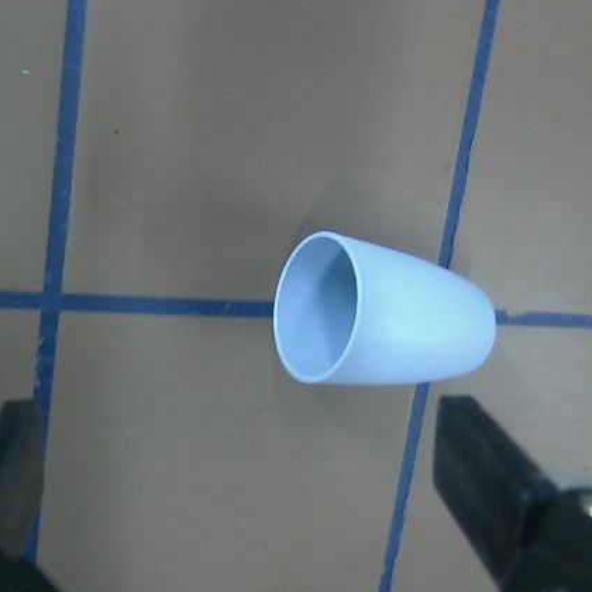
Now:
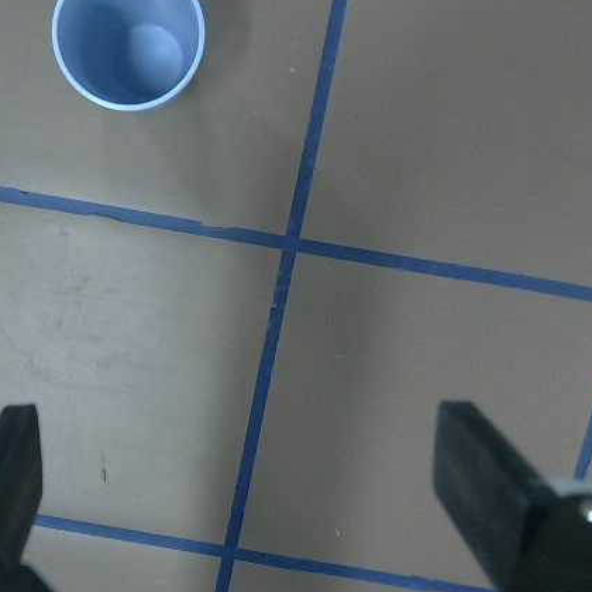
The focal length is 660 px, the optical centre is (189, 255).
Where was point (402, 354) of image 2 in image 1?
[203, 415]
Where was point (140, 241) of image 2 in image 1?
out of view
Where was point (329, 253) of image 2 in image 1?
[101, 307]
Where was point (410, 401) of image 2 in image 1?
[218, 467]
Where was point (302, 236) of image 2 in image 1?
[64, 290]
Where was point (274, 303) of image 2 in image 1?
[37, 380]
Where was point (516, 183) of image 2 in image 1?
[311, 200]
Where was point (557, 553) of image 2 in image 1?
on the gripper
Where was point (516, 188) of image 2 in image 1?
[311, 205]
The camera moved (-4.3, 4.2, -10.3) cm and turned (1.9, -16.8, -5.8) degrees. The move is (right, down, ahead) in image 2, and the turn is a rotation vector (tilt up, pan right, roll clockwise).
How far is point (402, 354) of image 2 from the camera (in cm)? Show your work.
Match in image 1: (203, 415)
Lens distortion: small
Without the rotation = (203, 415) rotated by (-1.9, 16.8, 5.8) degrees = (385, 458)
Disparity in y = 458 - 354 = 104 px
Pixels from centre = 458 - 255 = 203 px
Depth = (focal length * move down - pixels from centre * move ahead) / disparity = (660 * 4.2 - 203 * (-10.3)) / 104 = (2772 - (-2090.9)) / 104 = 4862.9 / 104 = 46.8 cm
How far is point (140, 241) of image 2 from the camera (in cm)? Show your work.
Match in image 1: out of view, so can't triangulate
Depth ≈ 46.0 cm
